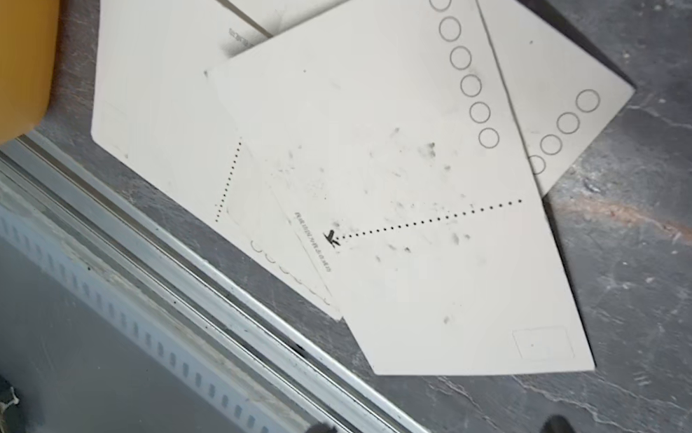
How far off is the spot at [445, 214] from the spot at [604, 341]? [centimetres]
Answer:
I get 7.0 centimetres.
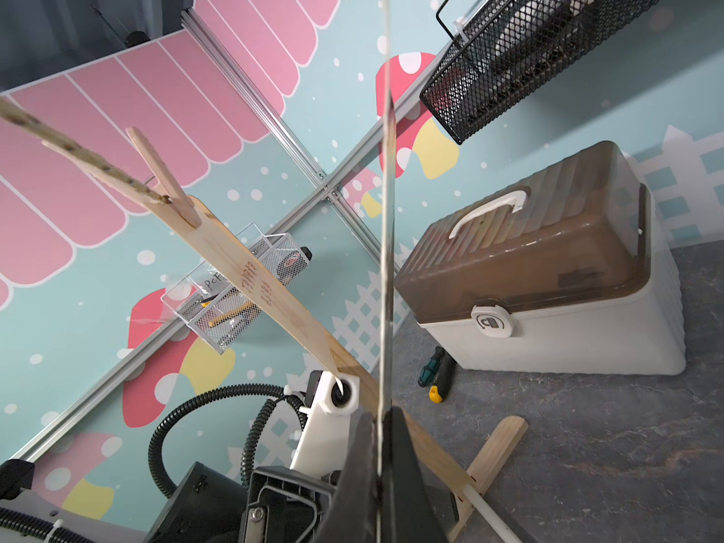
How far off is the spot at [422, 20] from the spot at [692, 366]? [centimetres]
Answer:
I get 58.0 centimetres.
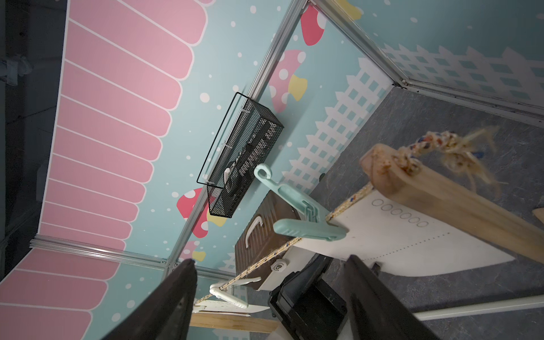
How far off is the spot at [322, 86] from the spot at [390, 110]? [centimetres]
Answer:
I get 24.4 centimetres.
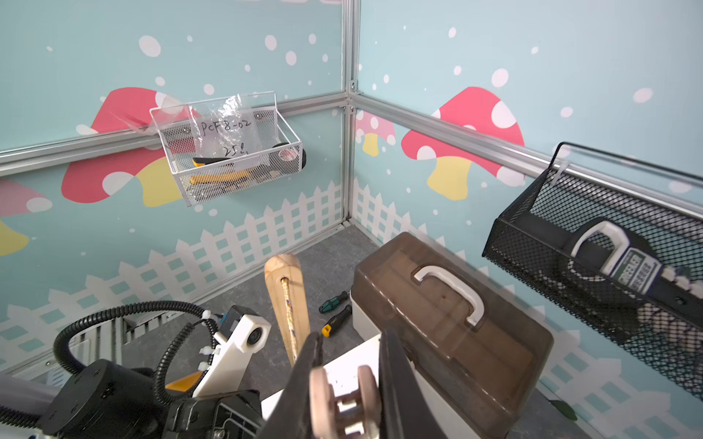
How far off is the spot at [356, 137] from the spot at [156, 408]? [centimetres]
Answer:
I get 72.8 centimetres.
